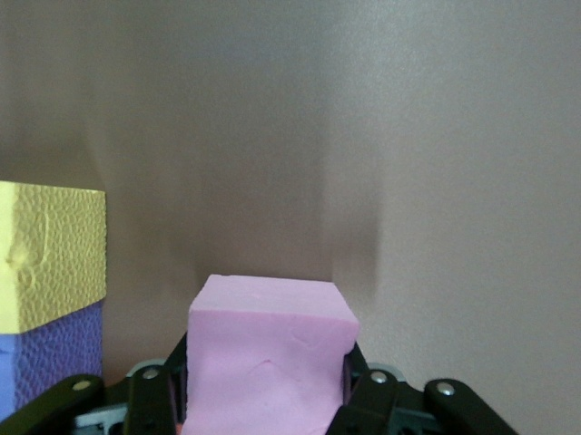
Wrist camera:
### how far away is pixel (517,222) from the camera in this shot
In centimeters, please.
I'd say 17.8 cm.

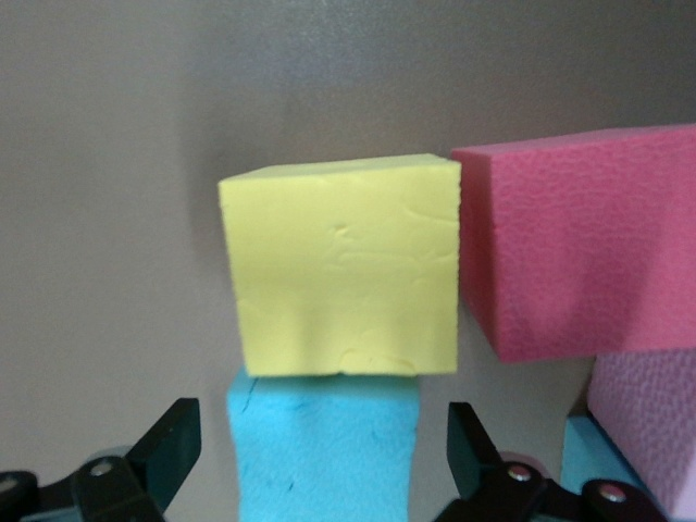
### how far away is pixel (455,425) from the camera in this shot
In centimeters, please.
I'd say 14.0 cm.

